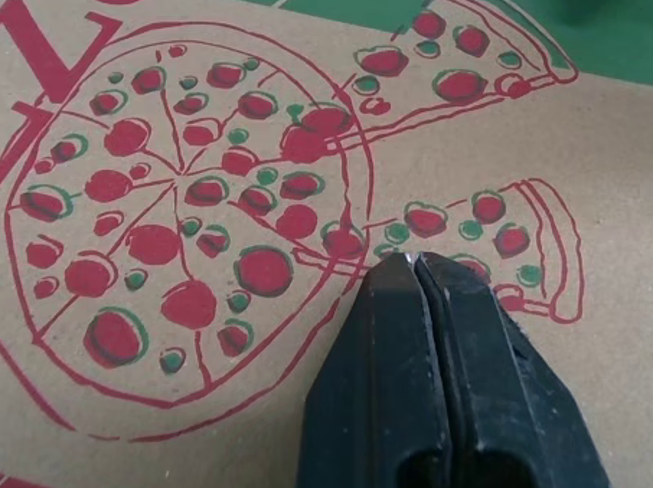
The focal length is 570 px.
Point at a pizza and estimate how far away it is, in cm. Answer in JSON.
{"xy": [163, 209], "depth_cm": 10.5}
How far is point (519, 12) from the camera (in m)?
0.15
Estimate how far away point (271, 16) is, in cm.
13.7
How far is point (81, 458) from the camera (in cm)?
8.1
